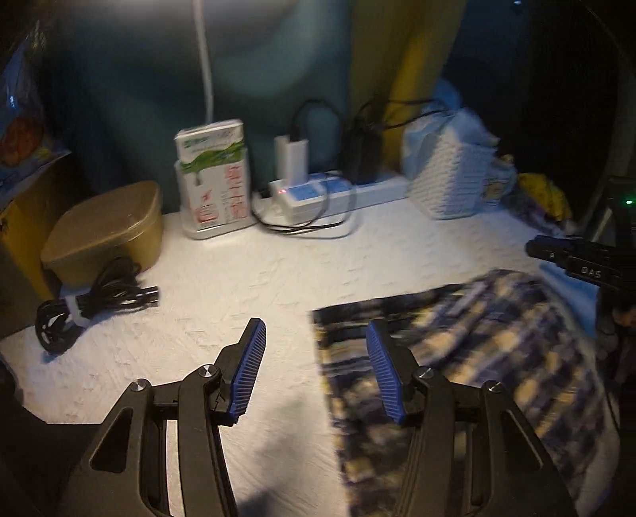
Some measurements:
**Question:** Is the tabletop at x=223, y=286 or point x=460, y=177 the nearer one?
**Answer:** tabletop at x=223, y=286

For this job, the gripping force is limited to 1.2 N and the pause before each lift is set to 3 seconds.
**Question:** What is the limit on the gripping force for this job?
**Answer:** The gripping force is limited to 1.2 N.

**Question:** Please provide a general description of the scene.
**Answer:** The photo shows a white table surface in front of a dark blue-green curtain, with household items arranged towards the back. These include a lidded container, a bundled black cable, a printed carton, a power strip and a white woven basket. A checked fabric item lies towards the right, and two gripper jaws extend into the foreground.

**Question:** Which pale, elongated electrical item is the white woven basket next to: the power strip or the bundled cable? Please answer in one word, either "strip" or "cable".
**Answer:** Strip

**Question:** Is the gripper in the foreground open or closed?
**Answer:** The gripper is open.

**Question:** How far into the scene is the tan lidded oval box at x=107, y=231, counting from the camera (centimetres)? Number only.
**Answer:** 17.3

